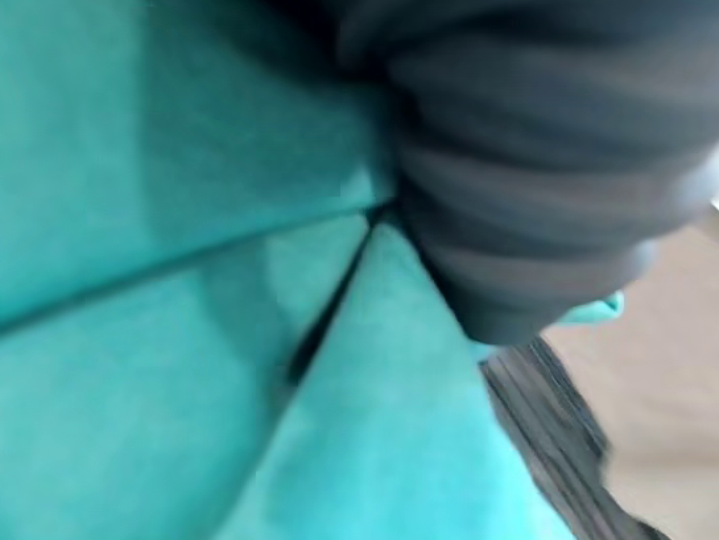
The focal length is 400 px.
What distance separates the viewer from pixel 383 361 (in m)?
0.069

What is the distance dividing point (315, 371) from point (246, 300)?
0.017 metres

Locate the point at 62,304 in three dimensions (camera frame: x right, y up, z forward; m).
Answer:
(-0.039, -0.004, 0.051)

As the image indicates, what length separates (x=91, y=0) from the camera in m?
0.055

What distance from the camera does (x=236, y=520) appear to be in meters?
0.054

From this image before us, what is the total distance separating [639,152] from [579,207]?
0.47 inches

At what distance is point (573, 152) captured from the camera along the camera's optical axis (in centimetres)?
6.8

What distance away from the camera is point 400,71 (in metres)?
0.072

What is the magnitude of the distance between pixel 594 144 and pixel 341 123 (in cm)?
4.5

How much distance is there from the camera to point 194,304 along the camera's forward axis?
0.198 feet

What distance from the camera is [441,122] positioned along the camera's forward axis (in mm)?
74

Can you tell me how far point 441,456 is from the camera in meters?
0.068

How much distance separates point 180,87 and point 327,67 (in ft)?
0.105

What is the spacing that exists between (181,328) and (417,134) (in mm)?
56

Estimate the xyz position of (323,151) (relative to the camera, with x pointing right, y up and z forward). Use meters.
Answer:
(-0.007, 0.023, 0.077)

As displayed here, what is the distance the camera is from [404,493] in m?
0.063

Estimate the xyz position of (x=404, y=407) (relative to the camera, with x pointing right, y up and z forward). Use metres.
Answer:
(0.007, -0.023, 0.067)
